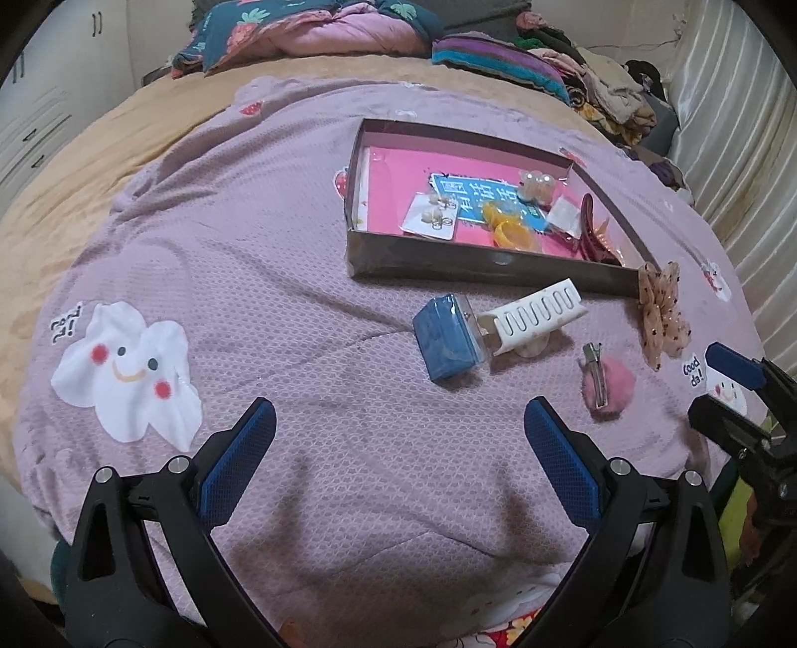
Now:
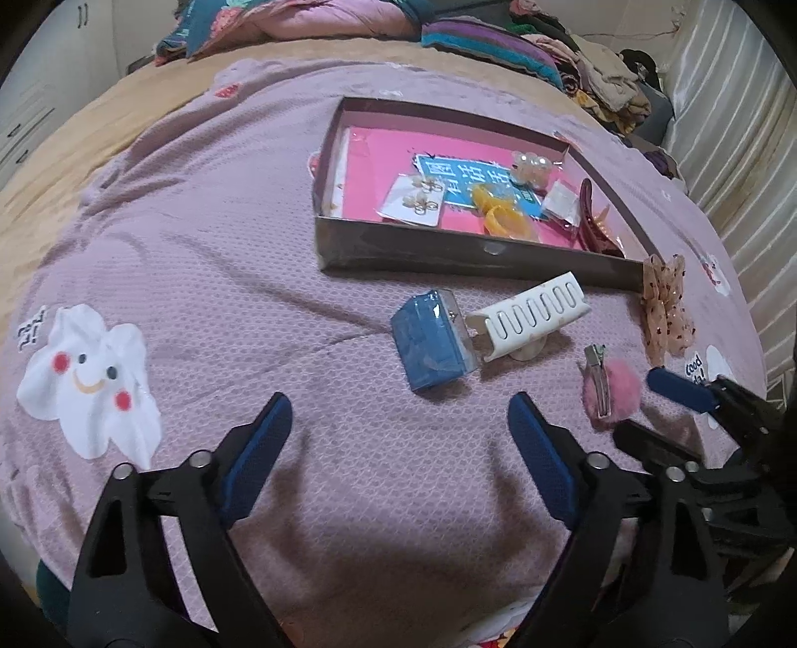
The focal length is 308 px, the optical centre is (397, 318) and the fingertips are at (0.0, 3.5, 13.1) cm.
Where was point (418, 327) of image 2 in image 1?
[437, 324]
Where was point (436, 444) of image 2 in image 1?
[452, 426]
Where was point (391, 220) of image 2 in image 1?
[412, 234]
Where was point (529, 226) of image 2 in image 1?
[533, 239]
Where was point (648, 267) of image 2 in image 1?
[643, 274]
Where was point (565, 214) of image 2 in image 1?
[567, 227]
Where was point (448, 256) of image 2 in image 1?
[461, 266]
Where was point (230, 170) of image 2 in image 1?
[261, 185]
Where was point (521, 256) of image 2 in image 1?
[526, 266]
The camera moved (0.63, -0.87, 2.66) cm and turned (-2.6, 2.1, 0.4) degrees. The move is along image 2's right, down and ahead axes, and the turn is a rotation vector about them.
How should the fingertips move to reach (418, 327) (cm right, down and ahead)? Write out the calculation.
Match in image 1: (437, 324)
Lens distortion: small
Corrected for the turn = (437, 324) rotated by (2.6, -2.1, -0.4) degrees = (426, 310)
Disparity in y = 310 - 327 = -17 px
Pixels from centre = 310 - 318 = -8 px
Depth = (focal length * move down - pixels from centre * move ahead) / disparity = (308 * (-0.87) - (-8) * 2.66) / (-17) = (-267.96 - (-21.28)) / (-17) = -246.68 / (-17) = 14.5 cm
Right of the camera = (x - centre x) * depth / focal length = (418 - 397) * 14.5 / 308 = 1.0 cm
Down from the camera = (y - centre y) * depth / focal length = (327 - 318) * 14.5 / 308 = 0.4 cm
Offset = (right, down, depth) - fingertips = (1.0, 0.4, 14.5) - (0.0, 3.5, 13.1) = (1.0, -3.1, 1.4) cm
Between the fingers? no
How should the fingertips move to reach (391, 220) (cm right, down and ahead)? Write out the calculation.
Match in image 1: (412, 234)
Lens distortion: small
Corrected for the turn = (412, 234) rotated by (2.6, -2.1, -0.4) degrees = (400, 219)
Disparity in x = 400 - 391 = 9 px, too small to triangulate
Depth: about 20.0 cm
Right of the camera: about -0.4 cm
Down from the camera: about -6.6 cm
Offset = (right, down, depth) - fingertips = (-0.4, -6.6, 20.0) - (0.0, 3.5, 13.1) = (-0.4, -10.1, 6.9) cm
Between the fingers? no
